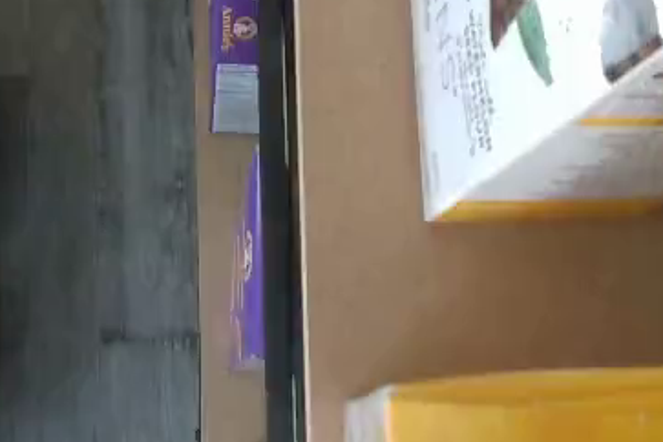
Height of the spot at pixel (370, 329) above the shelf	0.0 centimetres
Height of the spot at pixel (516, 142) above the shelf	7.2 centimetres
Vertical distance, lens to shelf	25.2 centimetres
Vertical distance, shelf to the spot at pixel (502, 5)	7.4 centimetres
